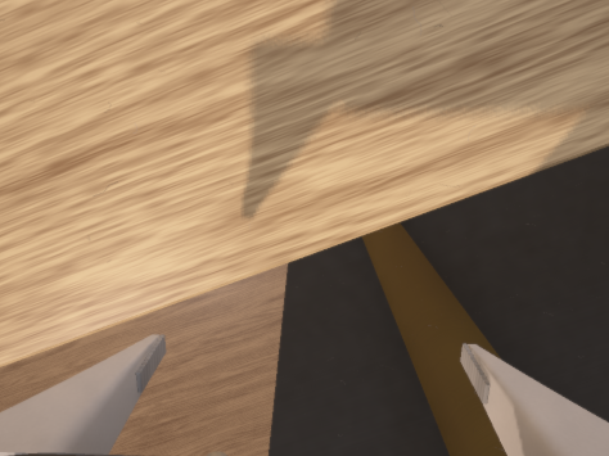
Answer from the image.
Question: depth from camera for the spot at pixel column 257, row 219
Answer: 16.7 cm

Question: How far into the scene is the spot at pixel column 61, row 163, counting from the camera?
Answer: 16.0 cm

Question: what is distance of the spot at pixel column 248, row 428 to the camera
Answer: 127.2 cm

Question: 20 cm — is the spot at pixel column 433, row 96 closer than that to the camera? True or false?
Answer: True

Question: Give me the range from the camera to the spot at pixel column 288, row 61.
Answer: 14.7 cm

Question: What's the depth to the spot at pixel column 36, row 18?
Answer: 14.3 cm

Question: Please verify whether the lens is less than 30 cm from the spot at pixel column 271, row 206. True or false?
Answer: True

